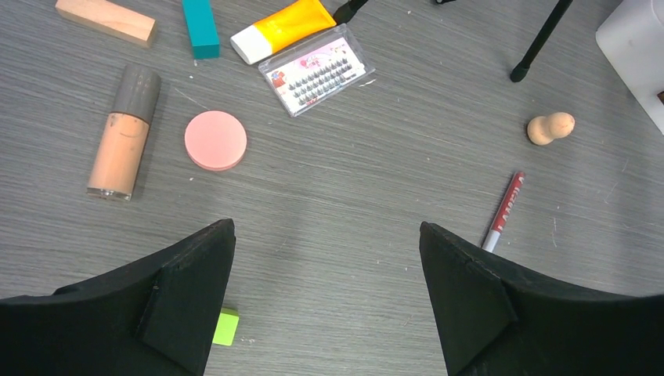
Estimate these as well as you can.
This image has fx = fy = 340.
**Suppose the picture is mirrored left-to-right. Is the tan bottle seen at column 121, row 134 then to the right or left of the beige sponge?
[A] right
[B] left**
[A]

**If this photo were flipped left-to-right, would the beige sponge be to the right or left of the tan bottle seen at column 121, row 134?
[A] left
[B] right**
[A]

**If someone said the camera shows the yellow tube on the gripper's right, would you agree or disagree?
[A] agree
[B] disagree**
[B]

